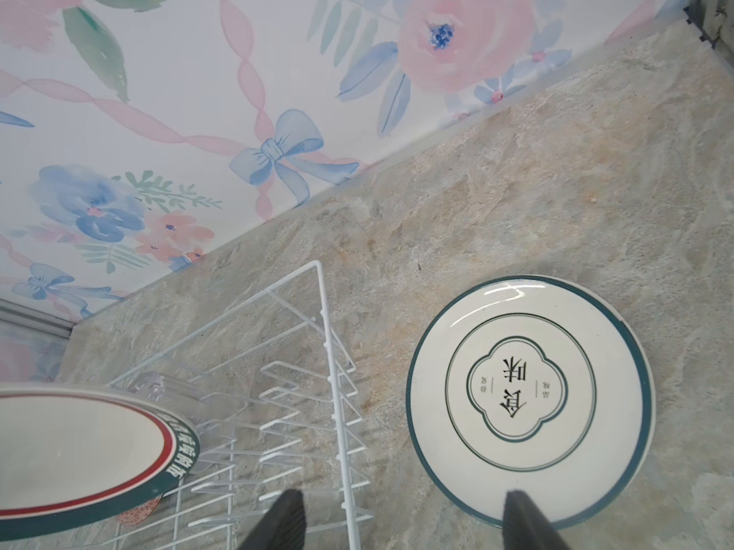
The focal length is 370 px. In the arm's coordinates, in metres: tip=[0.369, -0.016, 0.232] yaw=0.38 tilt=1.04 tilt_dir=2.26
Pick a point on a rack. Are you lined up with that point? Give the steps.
Rack: at (268, 363)
Spot straight below the gripper: (537, 509)
Offset right in the image ≈ -0.295 m
Offset up in the image ≈ 0.154 m
Image right, in the arm's axes = (cos(yaw), sin(yaw)) = (cos(0.38), sin(0.38)) = (0.929, 0.371)
Image up, in the arm's axes = (-sin(yaw), cos(yaw)) = (-0.371, 0.929)
Move = offset right × image right + offset up × image up = -0.295 × (0.929, 0.371) + 0.154 × (-0.371, 0.929) = (-0.331, 0.034) m
Target = tip + move = (0.369, -0.016) + (-0.331, 0.034) = (0.038, 0.018) m
Distance to move = √((-0.331)² + 0.034²) = 0.333 m
Lined up (within 0.02 m)? 0.333 ≥ 0.02, so no
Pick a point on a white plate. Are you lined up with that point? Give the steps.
White plate: at (530, 400)
Spot straight below the gripper: (537, 509)
Offset right in the image ≈ 0.010 m
Offset up in the image ≈ 0.070 m
Image right, in the arm's axes = (cos(yaw), sin(yaw)) = (cos(0.38), sin(0.38)) = (0.929, 0.371)
Image up, in the arm's axes = (-sin(yaw), cos(yaw)) = (-0.371, 0.929)
Move = offset right × image right + offset up × image up = 0.010 × (0.929, 0.371) + 0.070 × (-0.371, 0.929) = (-0.017, 0.069) m
Target = tip + move = (0.369, -0.016) + (-0.017, 0.069) = (0.352, 0.053) m
Distance to move = √((-0.017)² + 0.069²) = 0.071 m
Lined up (within 0.02 m)? 0.071 ≥ 0.02, so no
